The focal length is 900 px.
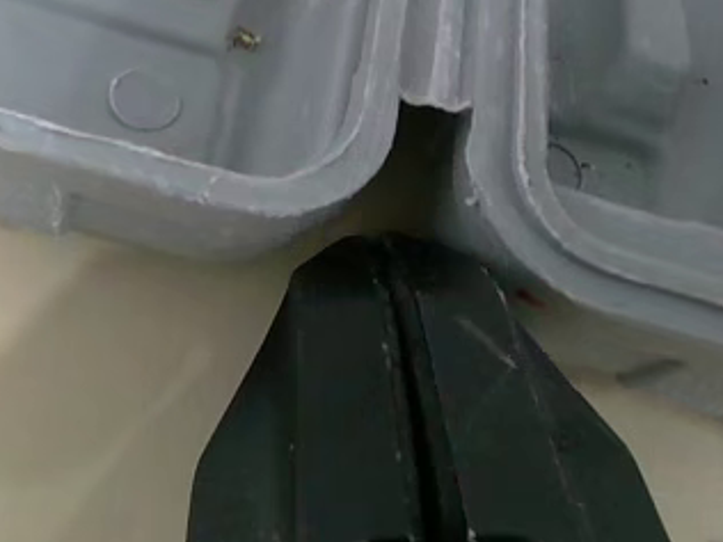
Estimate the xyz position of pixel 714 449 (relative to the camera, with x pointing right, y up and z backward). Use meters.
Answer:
(0.044, -0.022, -0.118)

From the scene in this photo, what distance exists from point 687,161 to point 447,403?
0.234ft

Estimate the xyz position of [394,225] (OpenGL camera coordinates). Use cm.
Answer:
(0.4, 0.5, -10.2)

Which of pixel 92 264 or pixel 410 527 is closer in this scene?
pixel 410 527

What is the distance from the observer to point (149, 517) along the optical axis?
92 mm

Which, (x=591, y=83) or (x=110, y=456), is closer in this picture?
(x=110, y=456)

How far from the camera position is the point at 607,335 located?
0.294 ft

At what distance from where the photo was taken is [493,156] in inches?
3.25

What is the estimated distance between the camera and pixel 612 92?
0.377 feet

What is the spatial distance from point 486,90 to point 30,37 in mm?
51

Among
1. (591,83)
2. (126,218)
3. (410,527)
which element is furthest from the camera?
(591,83)

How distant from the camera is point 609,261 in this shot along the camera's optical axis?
8.4 cm

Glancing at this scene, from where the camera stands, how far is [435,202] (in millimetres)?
90

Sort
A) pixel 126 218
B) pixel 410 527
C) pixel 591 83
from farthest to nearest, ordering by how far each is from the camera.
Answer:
1. pixel 591 83
2. pixel 126 218
3. pixel 410 527

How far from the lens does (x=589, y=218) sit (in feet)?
0.285

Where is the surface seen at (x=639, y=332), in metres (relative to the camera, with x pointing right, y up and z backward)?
(0.026, -0.006, -0.088)

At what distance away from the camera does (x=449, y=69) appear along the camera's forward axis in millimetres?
84

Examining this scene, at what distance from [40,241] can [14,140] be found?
1.06 inches

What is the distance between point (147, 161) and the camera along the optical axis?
72mm

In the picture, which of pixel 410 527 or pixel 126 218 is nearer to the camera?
pixel 410 527

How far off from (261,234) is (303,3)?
36 mm

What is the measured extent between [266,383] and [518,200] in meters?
0.028
